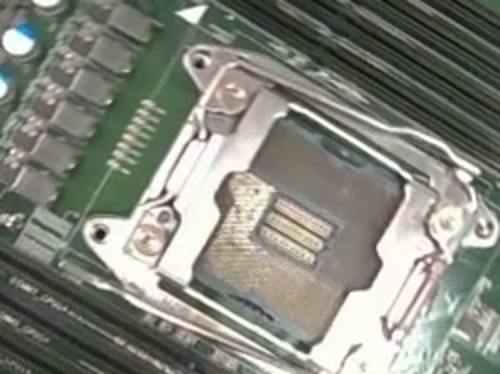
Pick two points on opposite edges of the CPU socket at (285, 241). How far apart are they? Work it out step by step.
Physical span ≈ 7.7 cm
Opposite edges: (234, 348), (352, 101)
Apparent span = √((352 − 234)² + (348 − 101)²) = 274 px
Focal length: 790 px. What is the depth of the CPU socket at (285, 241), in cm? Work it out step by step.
Depth = focal length × physical span / apparent span = 790 × 7.7 / 274 = 22.2 cm
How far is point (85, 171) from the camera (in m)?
0.222
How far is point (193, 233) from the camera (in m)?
0.216
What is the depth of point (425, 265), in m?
0.222
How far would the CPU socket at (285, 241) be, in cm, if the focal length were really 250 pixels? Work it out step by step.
Depth = focal length × physical span / apparent span = 250 × 7.7 / 274 = 7.0 cm
